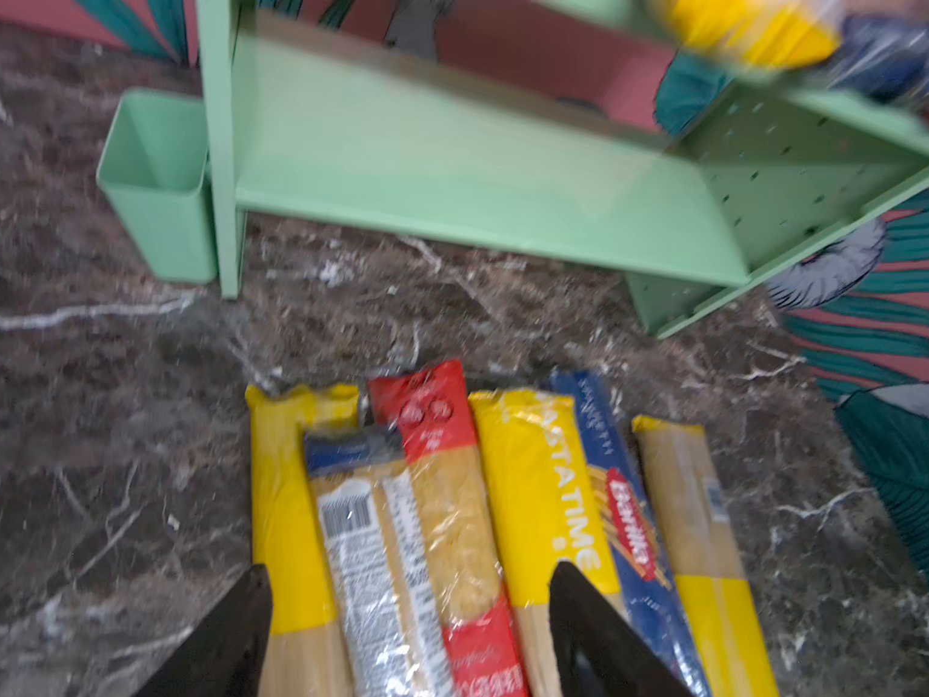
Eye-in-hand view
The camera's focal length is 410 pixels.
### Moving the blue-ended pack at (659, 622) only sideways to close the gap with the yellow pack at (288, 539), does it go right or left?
left

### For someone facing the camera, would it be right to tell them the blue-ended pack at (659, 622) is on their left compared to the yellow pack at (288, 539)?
yes

